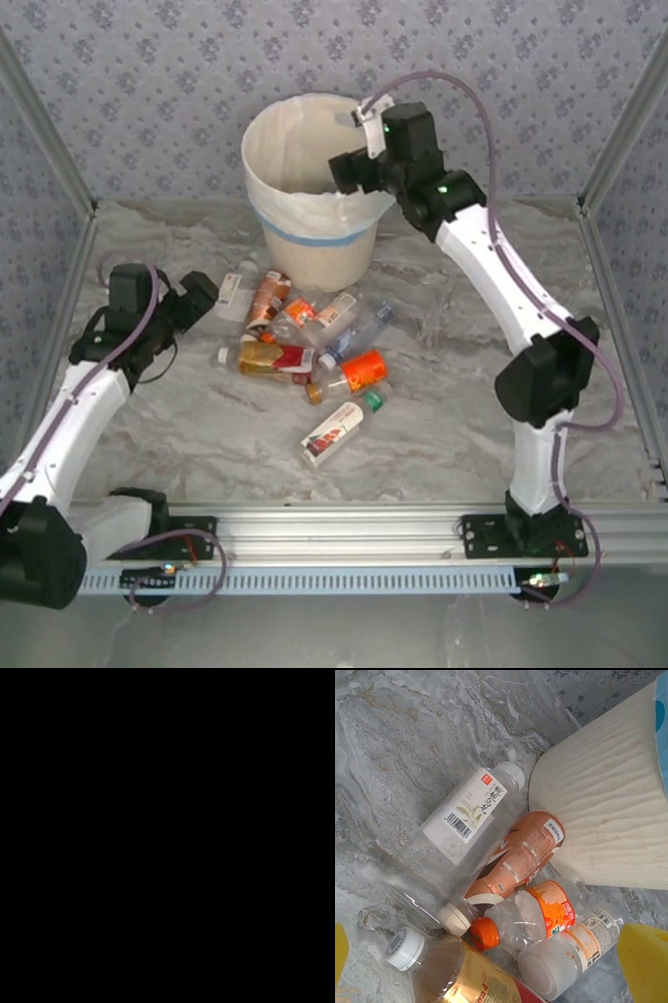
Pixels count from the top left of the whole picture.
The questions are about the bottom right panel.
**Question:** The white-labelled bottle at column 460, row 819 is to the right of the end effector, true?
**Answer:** Nope.

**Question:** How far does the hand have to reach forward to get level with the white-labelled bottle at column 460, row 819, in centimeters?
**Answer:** 16.2

